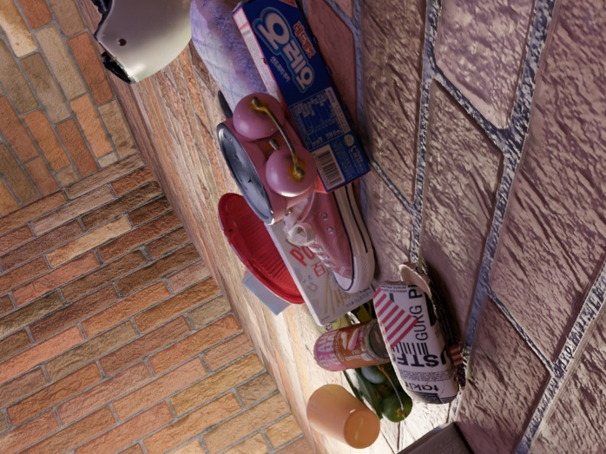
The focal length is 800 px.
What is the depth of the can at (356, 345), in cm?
106.5
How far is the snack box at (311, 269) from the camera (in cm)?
104.0
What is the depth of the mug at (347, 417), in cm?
116.4
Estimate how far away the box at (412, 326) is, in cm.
83.0
